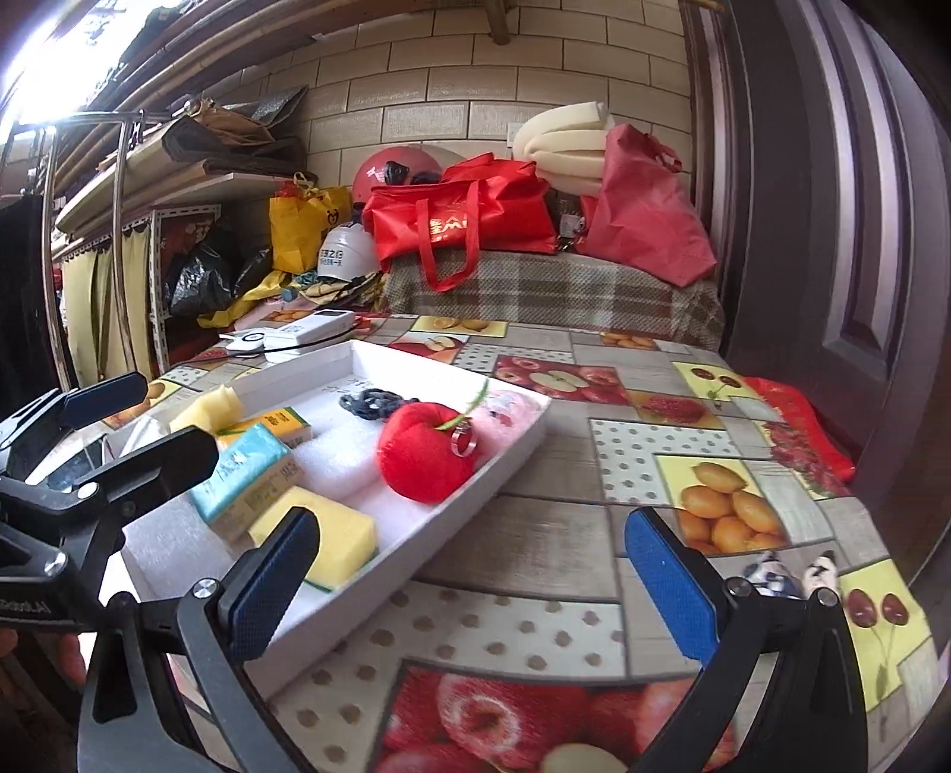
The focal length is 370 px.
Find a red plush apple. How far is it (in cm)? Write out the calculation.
Pixel: (421, 468)
Edges: (380, 471), (452, 441)
Size in pixels = sqrt((452 - 380)^2 + (471 - 441)^2) = 78 px
True size ≈ 4.9 cm
Distance from the camera = focal length * true size / size in pixels = 370 * 4.9 / 78 = 23.2 cm
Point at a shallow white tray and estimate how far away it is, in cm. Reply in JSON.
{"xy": [345, 371], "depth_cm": 40.3}
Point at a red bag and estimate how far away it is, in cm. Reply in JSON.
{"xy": [490, 191], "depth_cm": 64.2}
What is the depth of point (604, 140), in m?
0.59
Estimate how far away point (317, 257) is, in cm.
88.8
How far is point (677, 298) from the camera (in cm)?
61.6
